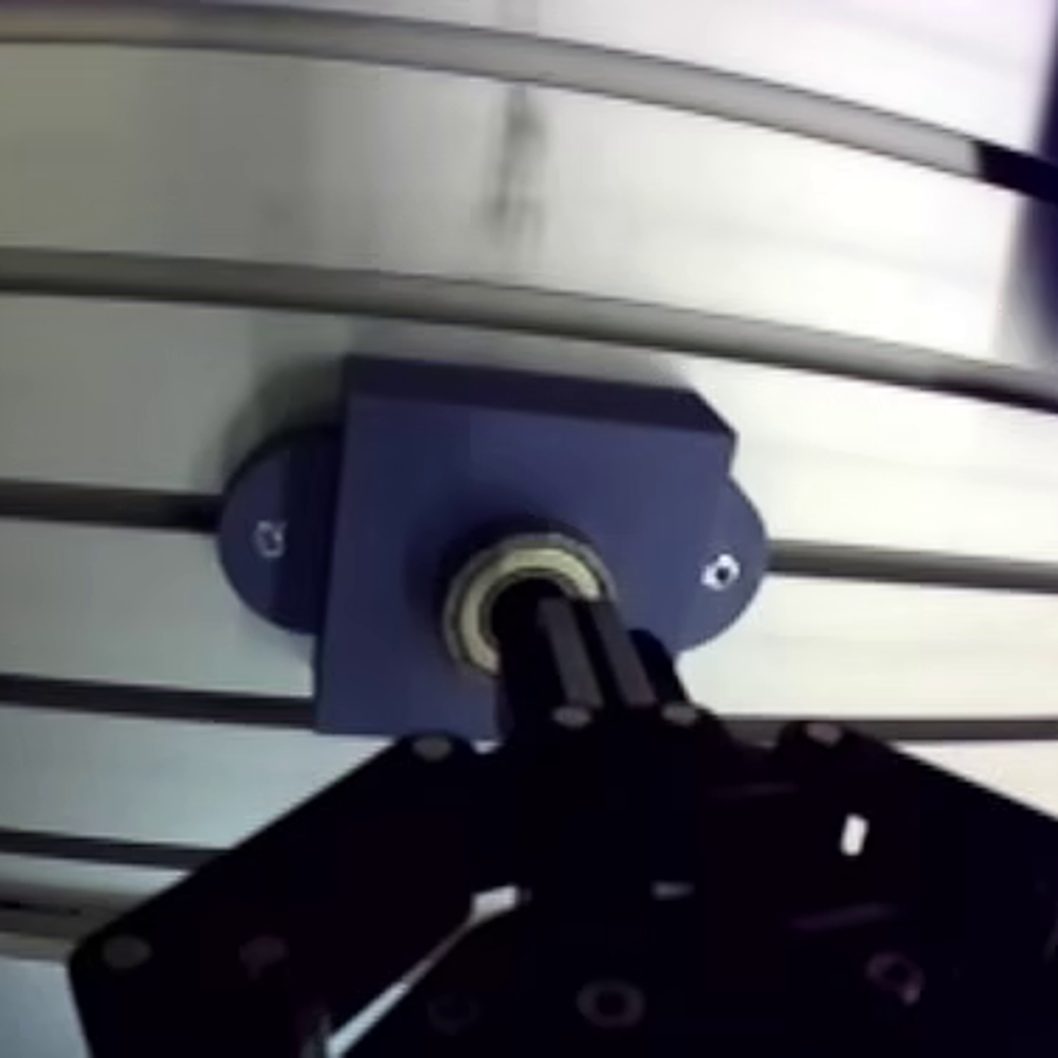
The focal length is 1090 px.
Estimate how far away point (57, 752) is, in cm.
25.3
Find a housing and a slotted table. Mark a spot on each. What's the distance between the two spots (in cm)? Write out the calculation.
Housing: pixel (423, 465), depth ≈ 19.7 cm
Slotted table: pixel (187, 173), depth ≈ 19.3 cm
Difference across the image ≈ 7.1 cm
Depth difference = 19.7 - 19.3 = 0.4 cm
Total distance = √(difference across the image² + depth difference²) = √(7.1² + 0.4²) = 7.1 cm
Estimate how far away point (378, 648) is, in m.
0.21
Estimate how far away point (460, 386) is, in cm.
20.2
